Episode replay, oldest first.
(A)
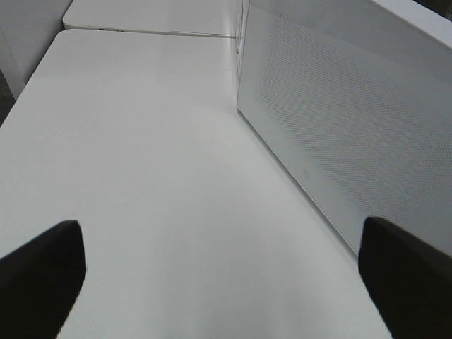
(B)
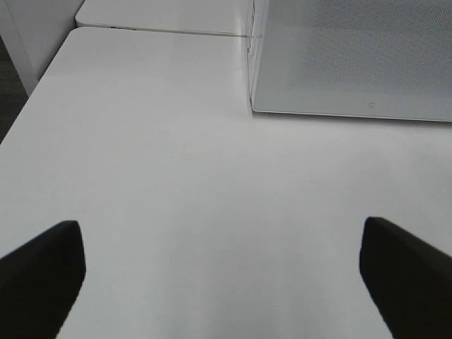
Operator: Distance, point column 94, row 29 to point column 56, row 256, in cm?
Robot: 65.6
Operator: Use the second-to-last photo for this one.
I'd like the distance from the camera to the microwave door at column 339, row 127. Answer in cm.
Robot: 34.1
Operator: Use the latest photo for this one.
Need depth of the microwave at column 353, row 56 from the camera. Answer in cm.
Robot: 42.9
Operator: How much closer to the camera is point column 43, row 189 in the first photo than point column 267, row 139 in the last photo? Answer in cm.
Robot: 7.0
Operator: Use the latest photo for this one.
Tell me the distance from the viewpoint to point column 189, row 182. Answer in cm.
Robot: 43.5
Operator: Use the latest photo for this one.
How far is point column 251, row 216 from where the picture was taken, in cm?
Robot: 40.6
